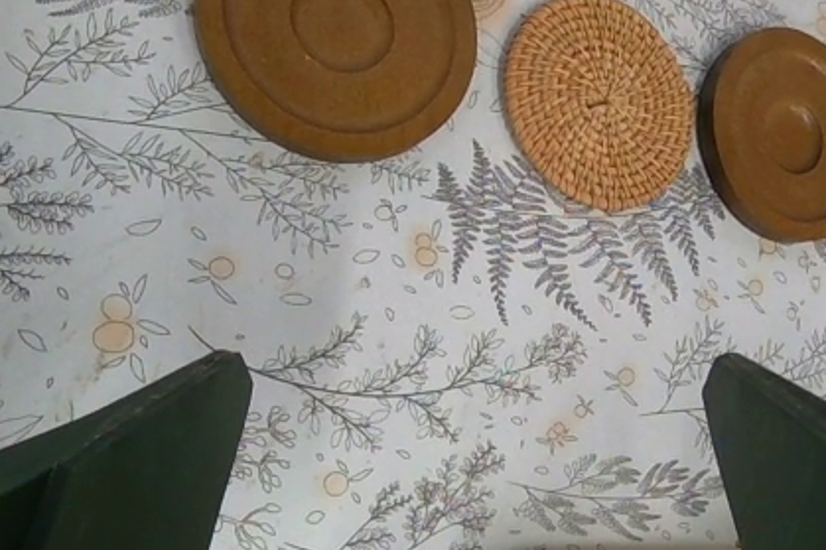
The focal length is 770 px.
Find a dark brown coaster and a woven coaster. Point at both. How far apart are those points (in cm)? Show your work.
Dark brown coaster: at (334, 6), depth ≈ 29.4 cm
Woven coaster: at (600, 107), depth ≈ 34.1 cm
Difference in the image plane ≈ 11.2 cm
Depth difference = 34.1 - 29.4 = 4.7 cm
Total distance = sqrt(difference in the image plane^2 + depth difference^2) = sqrt(11.2^2 + 4.7^2) = 12.1 cm
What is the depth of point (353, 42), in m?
0.296
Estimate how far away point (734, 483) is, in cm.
13.7
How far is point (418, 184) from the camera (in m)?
0.309
